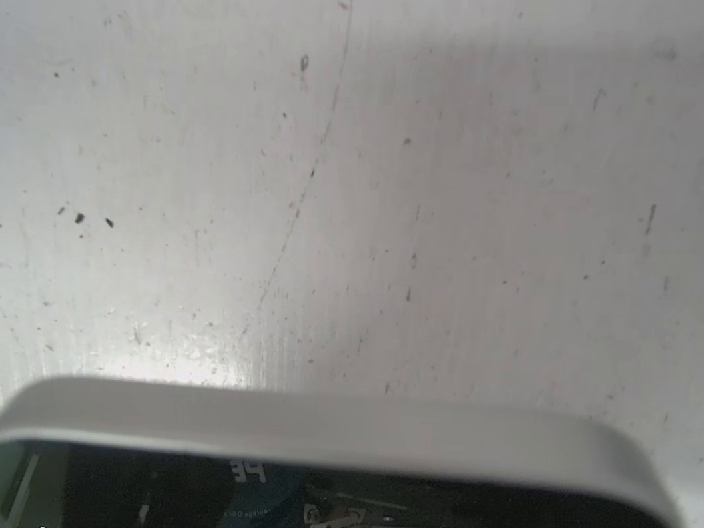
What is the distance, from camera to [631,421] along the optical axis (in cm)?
12.1

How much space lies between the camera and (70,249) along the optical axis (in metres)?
0.115

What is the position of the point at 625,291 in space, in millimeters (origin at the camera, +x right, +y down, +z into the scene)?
(62, 7, 117)

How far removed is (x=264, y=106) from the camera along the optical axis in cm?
11.0

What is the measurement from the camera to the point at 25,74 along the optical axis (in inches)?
4.27

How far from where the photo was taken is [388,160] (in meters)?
0.112

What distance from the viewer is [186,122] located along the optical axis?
0.110 meters

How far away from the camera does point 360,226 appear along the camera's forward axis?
0.114 m

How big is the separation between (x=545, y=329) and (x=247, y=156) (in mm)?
83

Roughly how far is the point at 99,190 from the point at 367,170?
0.070 meters

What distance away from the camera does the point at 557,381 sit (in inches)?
4.73

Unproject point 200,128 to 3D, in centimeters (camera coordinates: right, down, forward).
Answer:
(-3.8, -3.1, 11.1)

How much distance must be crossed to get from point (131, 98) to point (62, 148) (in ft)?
0.076

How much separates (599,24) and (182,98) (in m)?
0.091

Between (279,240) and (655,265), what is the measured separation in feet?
0.284

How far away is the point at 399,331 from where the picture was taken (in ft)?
0.388

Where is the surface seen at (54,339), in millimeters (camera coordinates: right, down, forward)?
(-88, 21, 119)

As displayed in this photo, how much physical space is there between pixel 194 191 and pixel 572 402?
108mm
